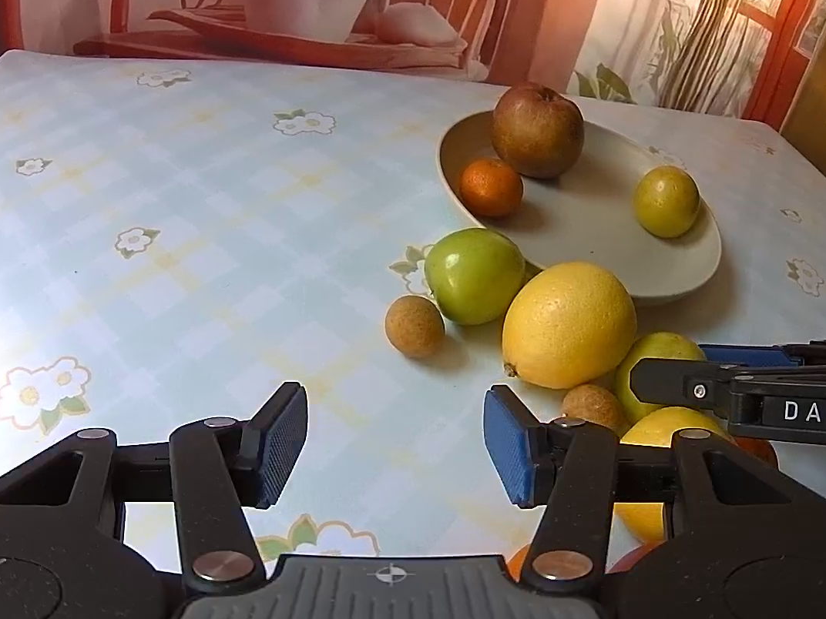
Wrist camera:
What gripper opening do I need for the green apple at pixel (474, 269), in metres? 0.046 metres
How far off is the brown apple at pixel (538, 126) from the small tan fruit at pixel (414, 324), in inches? 6.9 inches
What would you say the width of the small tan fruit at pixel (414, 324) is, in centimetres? 2.9 centimetres
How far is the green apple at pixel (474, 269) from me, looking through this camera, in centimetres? 25.8 centimetres
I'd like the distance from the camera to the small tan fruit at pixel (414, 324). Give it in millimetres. 252 millimetres
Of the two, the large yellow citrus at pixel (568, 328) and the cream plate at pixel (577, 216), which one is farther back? the cream plate
